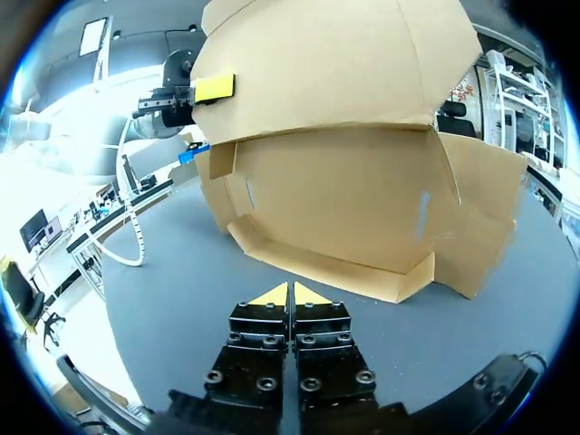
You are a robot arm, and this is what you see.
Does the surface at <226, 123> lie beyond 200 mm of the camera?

No.

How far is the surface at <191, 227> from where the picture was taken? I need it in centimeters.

34.4 cm.

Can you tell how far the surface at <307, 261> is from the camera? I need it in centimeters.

21.4 cm.

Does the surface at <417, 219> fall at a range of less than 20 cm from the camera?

Yes.

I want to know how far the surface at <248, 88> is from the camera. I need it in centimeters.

12.2 cm.

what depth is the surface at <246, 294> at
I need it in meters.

0.181 m.

